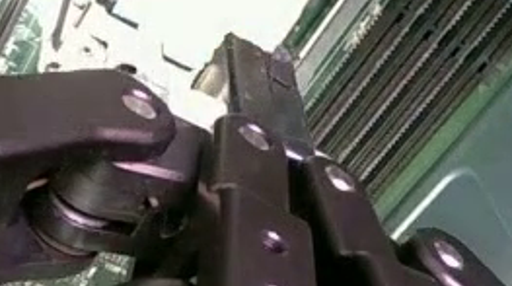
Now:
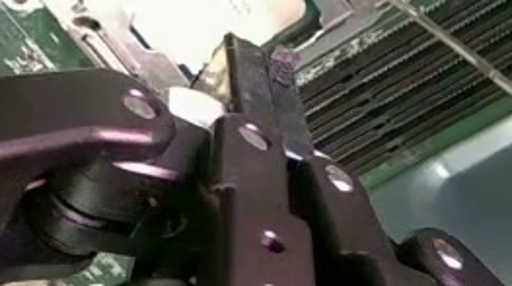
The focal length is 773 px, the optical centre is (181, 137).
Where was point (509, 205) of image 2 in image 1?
out of view
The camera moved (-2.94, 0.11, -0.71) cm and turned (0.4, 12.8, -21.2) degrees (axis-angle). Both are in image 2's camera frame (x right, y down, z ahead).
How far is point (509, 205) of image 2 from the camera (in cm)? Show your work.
Same point in image 1: out of view, so can't triangulate
Depth ~ 22.3 cm
